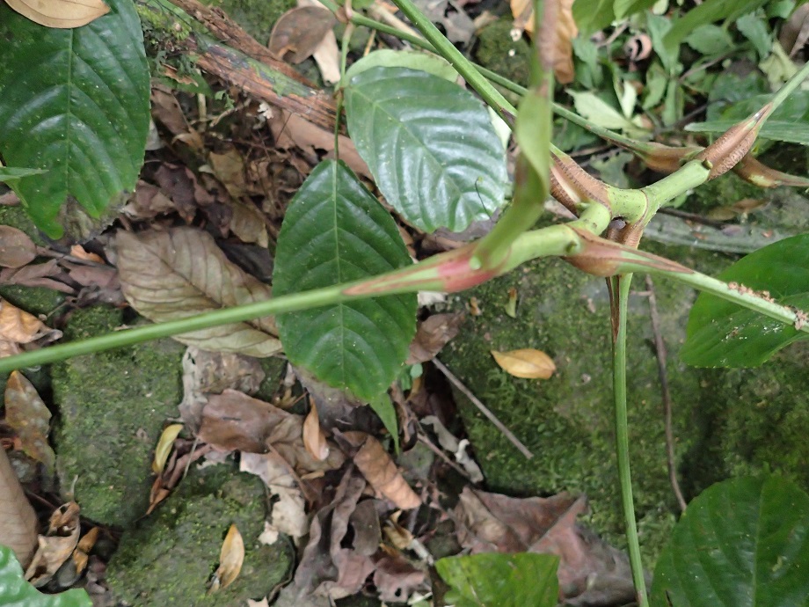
(1) What is the longest measurement of the thin twig at (664, 391)?
Solution: Roughly 7.5 inches
(2) Need the closer of the green leaf at (341, 256) and the dry brown leaf at (548, 537) to the camera.
Solution: The green leaf
(3) Regardless of distance from the camera, is the thin woody stick at (484, 409) or the green leaf at (341, 256) bigger?
Solution: The green leaf
(4) Compute the norm of the vector from the moss-covered rock at (113, 418) to the green leaf at (341, 256).
Solution: Roughly 9.4 inches
